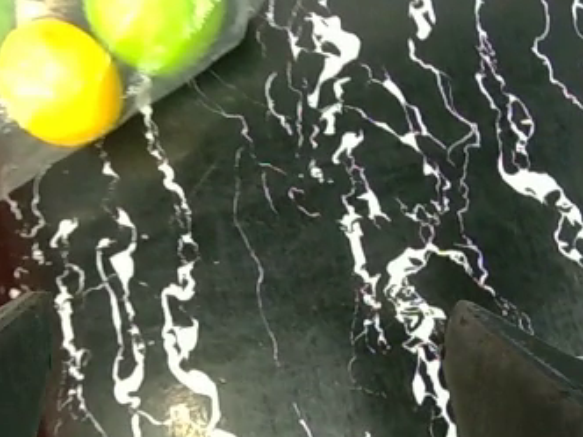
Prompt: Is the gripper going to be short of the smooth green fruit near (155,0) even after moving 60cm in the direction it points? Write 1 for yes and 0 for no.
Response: 0

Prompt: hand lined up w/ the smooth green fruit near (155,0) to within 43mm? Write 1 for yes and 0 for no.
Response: 0

